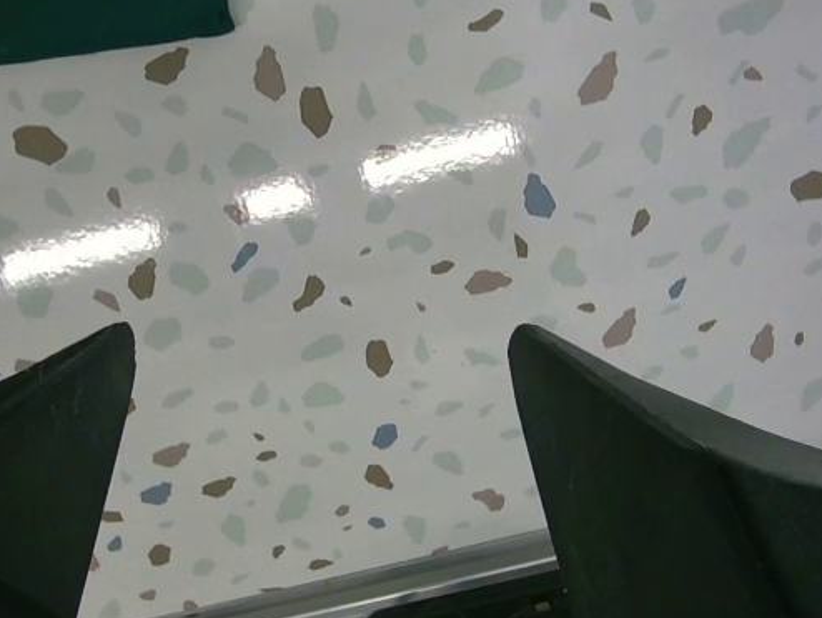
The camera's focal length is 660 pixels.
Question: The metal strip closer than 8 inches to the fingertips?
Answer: No

